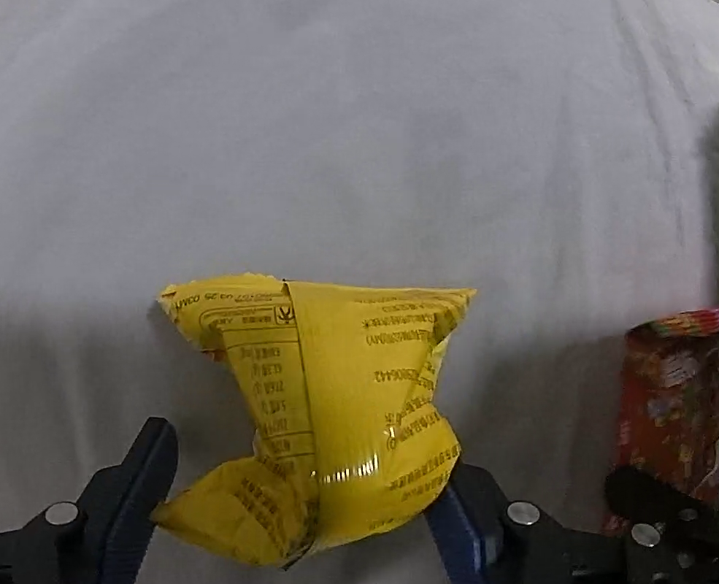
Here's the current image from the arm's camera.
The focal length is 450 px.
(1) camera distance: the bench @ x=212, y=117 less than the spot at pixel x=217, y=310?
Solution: no
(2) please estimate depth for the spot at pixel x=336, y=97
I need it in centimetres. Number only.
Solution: 11.3
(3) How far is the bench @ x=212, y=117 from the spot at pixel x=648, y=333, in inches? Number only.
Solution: 5.3
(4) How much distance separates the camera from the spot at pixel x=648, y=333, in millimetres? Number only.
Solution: 110
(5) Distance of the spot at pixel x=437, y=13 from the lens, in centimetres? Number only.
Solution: 11.9
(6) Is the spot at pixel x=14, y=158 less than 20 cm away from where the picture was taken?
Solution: yes
